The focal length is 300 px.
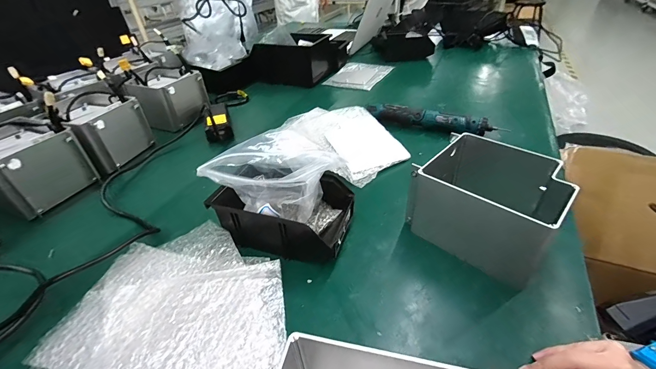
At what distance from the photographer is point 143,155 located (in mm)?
601

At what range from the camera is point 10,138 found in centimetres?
52.3

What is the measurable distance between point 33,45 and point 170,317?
1.26 meters

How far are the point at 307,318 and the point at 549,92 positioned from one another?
54.39 inches

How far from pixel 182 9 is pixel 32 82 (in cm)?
85.3

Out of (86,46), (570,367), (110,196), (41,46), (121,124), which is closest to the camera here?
(570,367)

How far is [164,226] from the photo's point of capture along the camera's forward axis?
0.44 m

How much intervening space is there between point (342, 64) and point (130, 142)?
0.68 m

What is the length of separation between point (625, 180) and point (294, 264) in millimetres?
547

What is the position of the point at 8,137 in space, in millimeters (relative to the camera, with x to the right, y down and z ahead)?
(-563, -83, 525)

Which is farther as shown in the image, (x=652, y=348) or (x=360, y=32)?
(x=360, y=32)

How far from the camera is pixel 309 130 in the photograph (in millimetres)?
604

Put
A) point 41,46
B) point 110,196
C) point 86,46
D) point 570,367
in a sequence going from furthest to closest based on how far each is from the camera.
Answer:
1. point 86,46
2. point 41,46
3. point 110,196
4. point 570,367

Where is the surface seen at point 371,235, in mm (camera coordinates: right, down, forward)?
(61, 73, 422)

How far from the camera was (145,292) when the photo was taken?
34.1 cm

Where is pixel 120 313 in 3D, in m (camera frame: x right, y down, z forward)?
(-0.222, 0.138, 0.319)

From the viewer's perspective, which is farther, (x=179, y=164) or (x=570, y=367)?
(x=179, y=164)

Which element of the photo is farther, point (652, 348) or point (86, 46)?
point (86, 46)

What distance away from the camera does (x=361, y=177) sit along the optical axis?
51.5cm

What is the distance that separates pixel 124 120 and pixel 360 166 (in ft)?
1.55

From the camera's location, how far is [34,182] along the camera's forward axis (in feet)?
1.54

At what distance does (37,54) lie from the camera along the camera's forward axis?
102.2 cm

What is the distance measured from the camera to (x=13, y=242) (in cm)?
44.1
